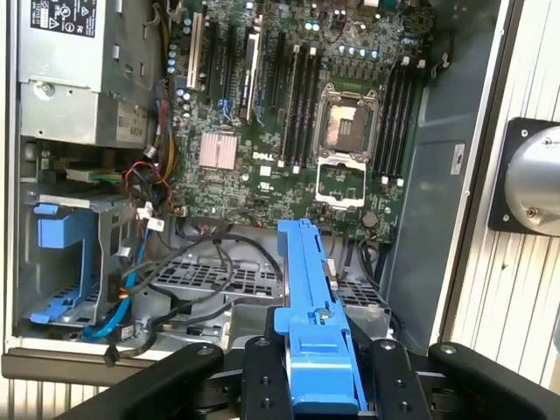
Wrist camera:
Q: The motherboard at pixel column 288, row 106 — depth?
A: 44.0cm
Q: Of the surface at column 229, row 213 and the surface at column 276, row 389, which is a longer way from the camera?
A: the surface at column 229, row 213
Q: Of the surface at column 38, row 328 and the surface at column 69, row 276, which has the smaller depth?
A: the surface at column 38, row 328
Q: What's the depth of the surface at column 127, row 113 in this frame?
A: 35.1cm
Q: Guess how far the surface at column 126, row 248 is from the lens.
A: 38.2cm
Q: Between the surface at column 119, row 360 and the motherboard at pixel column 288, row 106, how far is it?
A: 33.6cm
